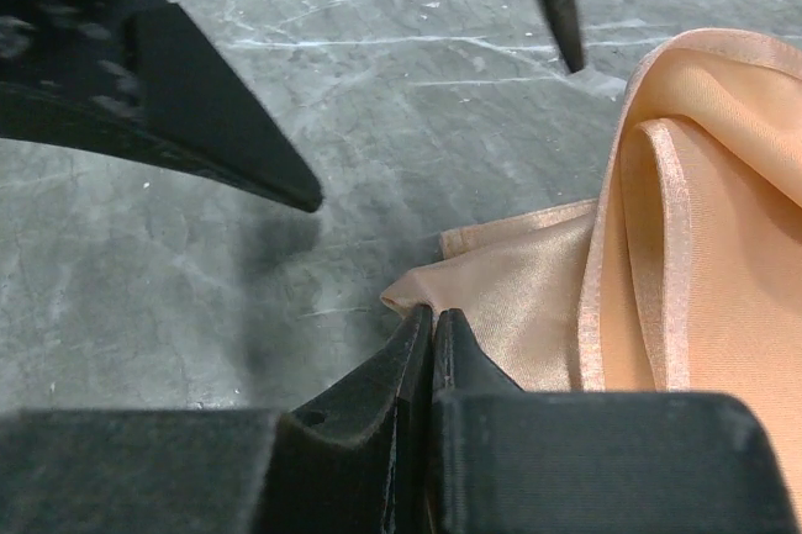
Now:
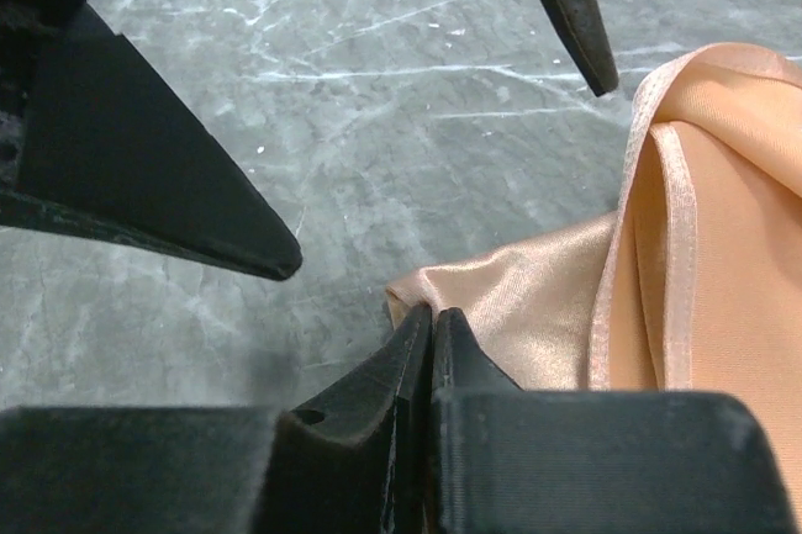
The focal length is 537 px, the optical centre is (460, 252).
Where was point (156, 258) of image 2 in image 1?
[139, 218]
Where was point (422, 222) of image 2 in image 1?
[405, 182]
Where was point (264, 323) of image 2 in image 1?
[254, 278]
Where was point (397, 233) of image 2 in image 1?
[382, 192]
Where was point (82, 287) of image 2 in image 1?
[61, 248]
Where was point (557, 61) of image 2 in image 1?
[529, 33]
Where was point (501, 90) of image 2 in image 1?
[477, 60]
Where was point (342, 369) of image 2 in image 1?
[333, 318]
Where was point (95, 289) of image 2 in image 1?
[75, 249]
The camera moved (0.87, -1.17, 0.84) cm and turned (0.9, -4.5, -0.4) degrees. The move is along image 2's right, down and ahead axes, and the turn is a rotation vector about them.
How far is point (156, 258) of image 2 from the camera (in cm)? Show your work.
In image 1: (139, 218)
Lens distortion: small
Corrected for the turn = (139, 218) rotated by (-0.9, 4.5, 0.4) degrees = (194, 226)
Disparity in x = 194 - 156 = 38 px
Pixels from centre = 194 - 460 = -266 px
Depth = (focal length × move right - pixels from centre × move ahead) / disparity = (537 × 0.87 - (-266) × 0.84) / 38 = (467.19 - (-223.44)) / 38 = 690.63 / 38 = 18.2 cm
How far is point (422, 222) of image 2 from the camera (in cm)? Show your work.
In image 1: (405, 182)
Lens distortion: small
Corrected for the turn = (405, 182) rotated by (-0.9, 4.5, 0.4) degrees = (448, 191)
Disparity in y = 191 - 222 = -31 px
Pixels from centre = 191 - 252 = -61 px
Depth = (focal length × move down - pixels from centre × move ahead) / disparity = (537 × (-1.17) - (-61) × 0.84) / (-31) = (-628.29 - (-51.24)) / (-31) = -577.05 / (-31) = 18.6 cm
